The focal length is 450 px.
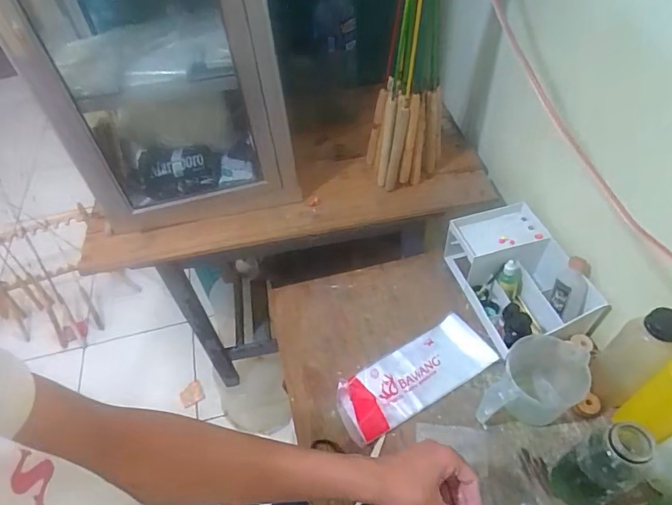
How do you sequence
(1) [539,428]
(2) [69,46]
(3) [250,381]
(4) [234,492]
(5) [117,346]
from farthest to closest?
(5) [117,346], (3) [250,381], (2) [69,46], (1) [539,428], (4) [234,492]

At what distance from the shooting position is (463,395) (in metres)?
0.698

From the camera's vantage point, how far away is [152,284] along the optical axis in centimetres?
179.1

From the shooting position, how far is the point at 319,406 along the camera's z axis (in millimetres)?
696

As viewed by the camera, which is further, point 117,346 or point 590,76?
point 117,346

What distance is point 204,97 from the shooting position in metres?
0.839

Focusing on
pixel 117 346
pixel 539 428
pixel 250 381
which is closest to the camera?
pixel 539 428

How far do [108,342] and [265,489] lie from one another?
1.464 meters

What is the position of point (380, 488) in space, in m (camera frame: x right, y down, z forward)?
(0.042, 0.225, 0.431)

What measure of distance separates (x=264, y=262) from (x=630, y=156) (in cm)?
86.1

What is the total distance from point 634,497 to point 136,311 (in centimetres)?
170.4

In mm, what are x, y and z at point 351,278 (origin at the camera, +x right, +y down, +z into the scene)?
(29, 49, 850)

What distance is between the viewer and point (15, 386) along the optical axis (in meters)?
0.297

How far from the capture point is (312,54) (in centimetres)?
100.4

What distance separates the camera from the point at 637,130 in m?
0.797

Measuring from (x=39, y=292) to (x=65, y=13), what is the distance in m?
1.212

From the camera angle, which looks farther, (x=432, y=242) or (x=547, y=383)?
(x=432, y=242)

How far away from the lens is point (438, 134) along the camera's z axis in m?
0.893

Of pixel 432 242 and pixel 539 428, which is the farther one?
pixel 432 242

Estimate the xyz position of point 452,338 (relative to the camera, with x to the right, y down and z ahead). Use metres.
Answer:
(0.190, 0.140, 0.745)

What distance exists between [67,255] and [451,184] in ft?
4.773

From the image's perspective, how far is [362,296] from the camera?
0.825 metres

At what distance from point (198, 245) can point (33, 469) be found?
1.873 feet
